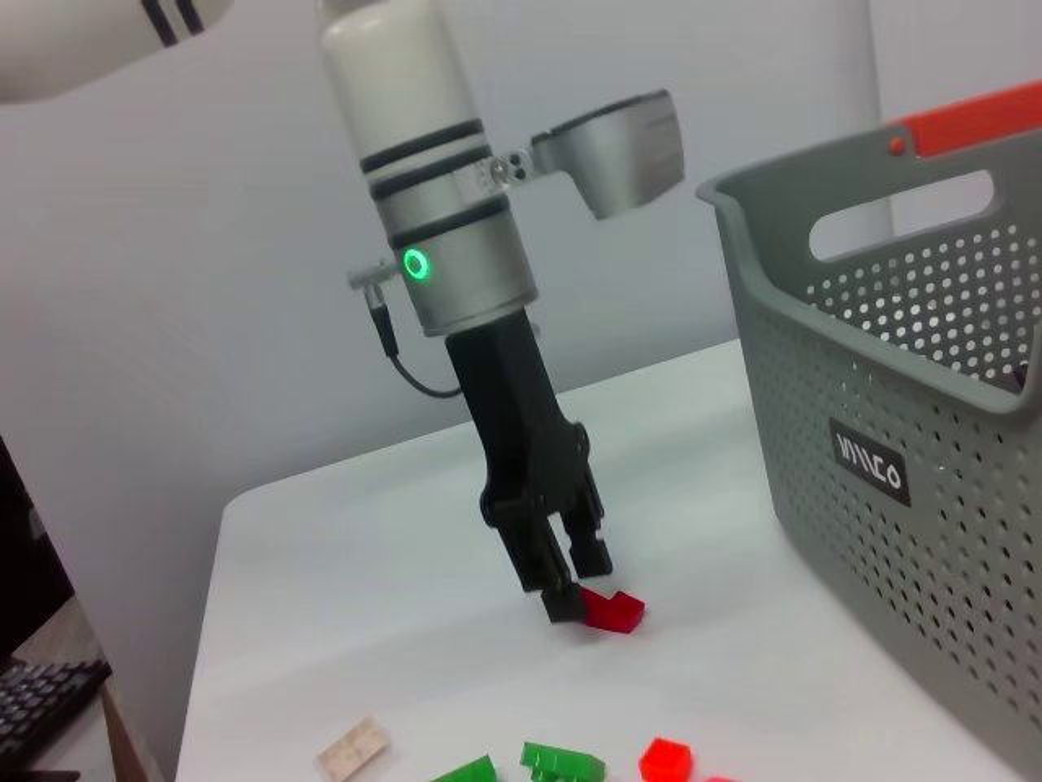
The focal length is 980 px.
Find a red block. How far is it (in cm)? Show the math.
Pixel: (671, 758)
Edges: (640, 760), (692, 760)
Size in the image = 692 - 640 = 52 px
Real size: about 2.0 cm
Distance = focal length * real size / size in the image = 980 * 2.0 / 52 = 37.7 cm
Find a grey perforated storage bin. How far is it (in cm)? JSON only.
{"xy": [899, 424], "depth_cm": 35.0}
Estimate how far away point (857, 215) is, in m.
0.857
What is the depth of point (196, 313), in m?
0.769
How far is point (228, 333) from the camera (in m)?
0.779
